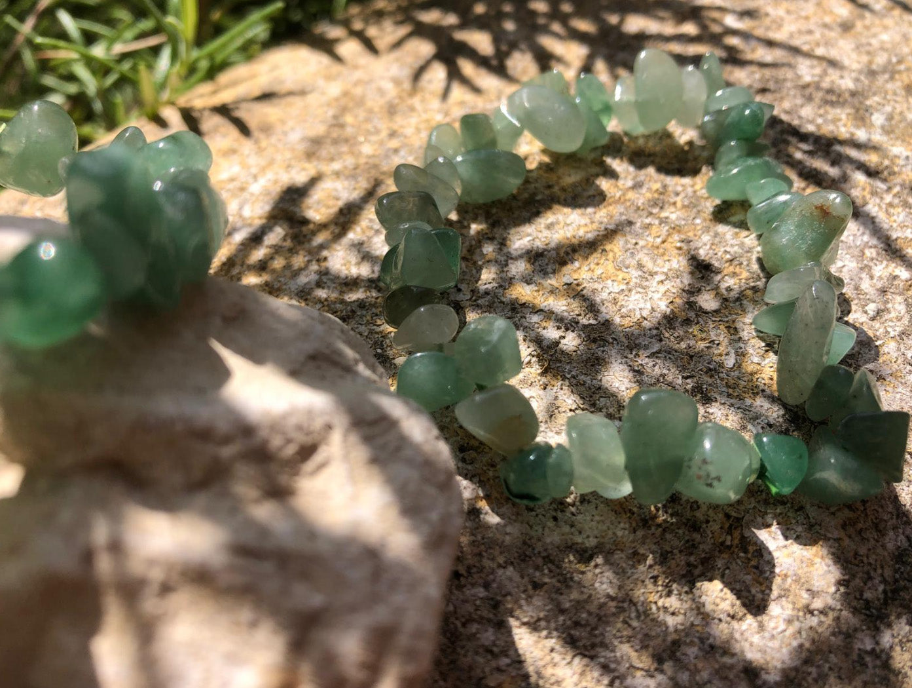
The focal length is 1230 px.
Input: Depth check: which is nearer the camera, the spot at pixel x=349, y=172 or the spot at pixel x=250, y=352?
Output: The spot at pixel x=250, y=352
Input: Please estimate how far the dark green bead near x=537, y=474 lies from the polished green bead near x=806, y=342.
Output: Roughly 1.6 inches
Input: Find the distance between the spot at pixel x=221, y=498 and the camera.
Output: Roughly 5.2 inches
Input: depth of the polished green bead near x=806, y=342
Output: Roughly 6.3 inches
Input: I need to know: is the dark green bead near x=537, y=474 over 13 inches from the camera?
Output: No
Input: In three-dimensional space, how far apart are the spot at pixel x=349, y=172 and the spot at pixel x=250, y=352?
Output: Roughly 2.5 inches
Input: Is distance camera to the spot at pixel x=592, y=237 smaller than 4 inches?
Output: No
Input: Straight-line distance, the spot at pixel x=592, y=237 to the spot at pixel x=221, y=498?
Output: Roughly 3.0 inches
